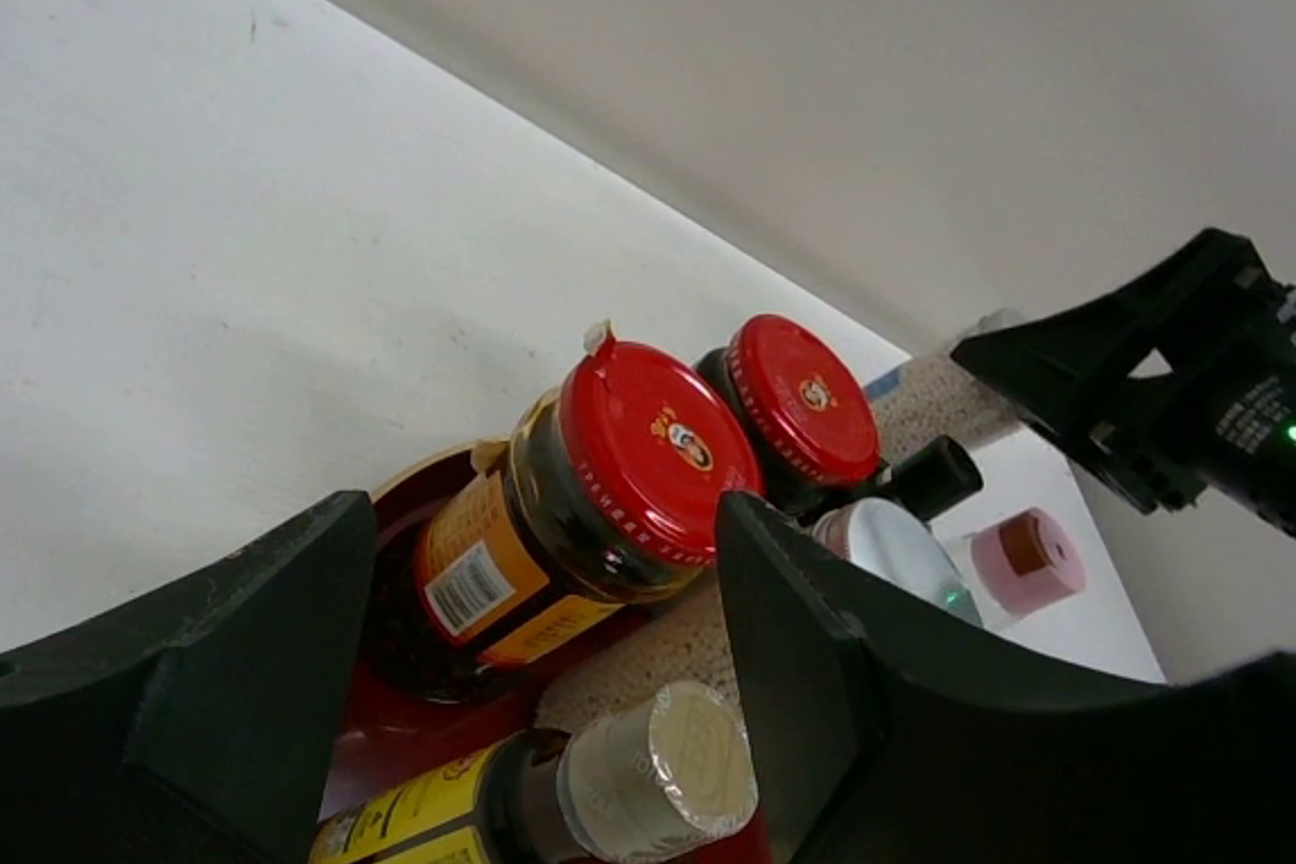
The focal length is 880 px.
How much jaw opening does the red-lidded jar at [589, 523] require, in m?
0.055
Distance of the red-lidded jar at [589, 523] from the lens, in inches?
8.7
